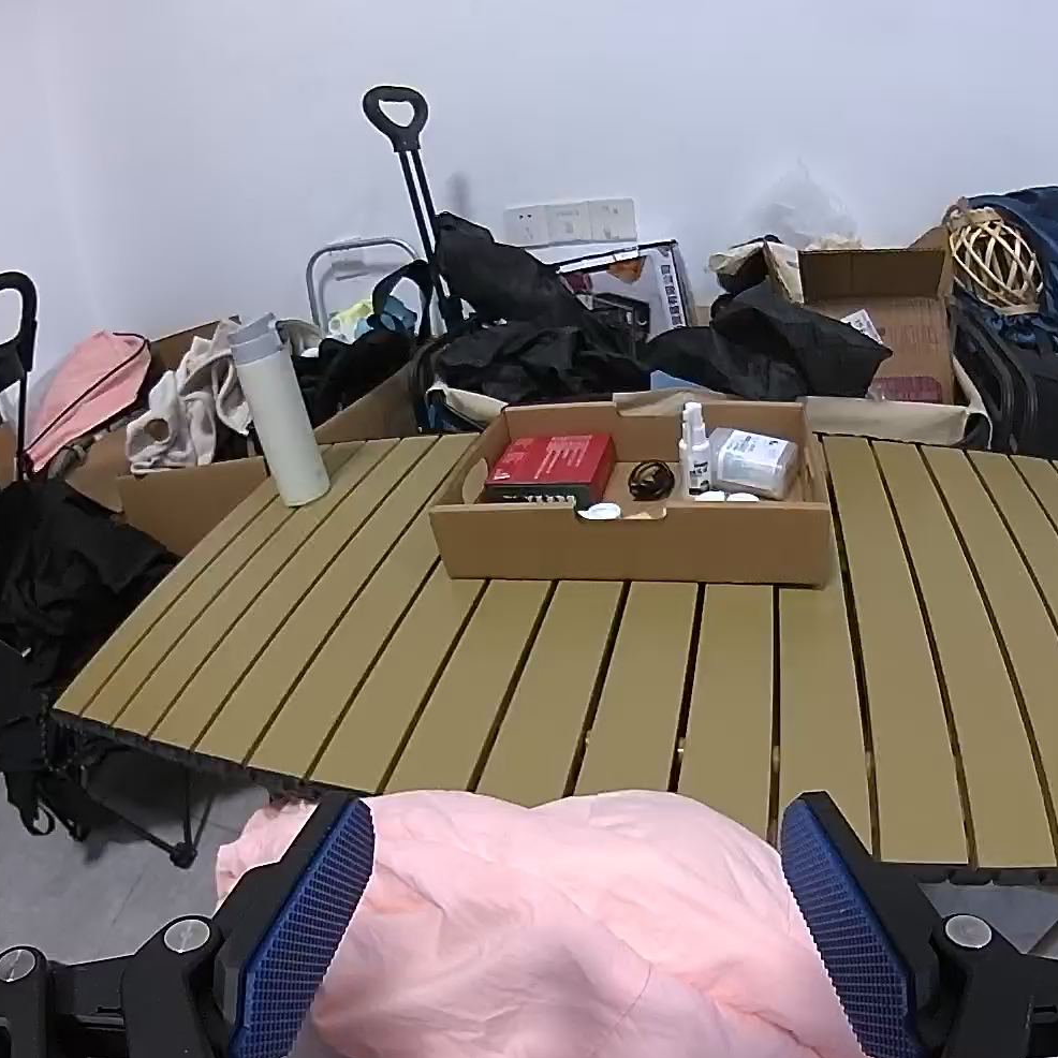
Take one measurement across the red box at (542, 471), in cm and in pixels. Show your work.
Physical span ≈ 11.4 cm
Opposite edges: (490, 471), (611, 471)
Span in pixels = 611 - 490 = 121 px
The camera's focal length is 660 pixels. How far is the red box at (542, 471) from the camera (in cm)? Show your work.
Distance from the camera = focal length · physical span / span in pixels = 660 · 11.4 / 121 = 62.2 cm
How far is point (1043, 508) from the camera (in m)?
0.542
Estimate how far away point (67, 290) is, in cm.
127.4
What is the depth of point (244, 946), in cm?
7.3
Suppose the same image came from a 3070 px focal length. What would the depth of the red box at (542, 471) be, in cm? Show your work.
Distance from the camera = focal length · physical span / span in pixels = 3070 · 11.4 / 121 = 289.2 cm
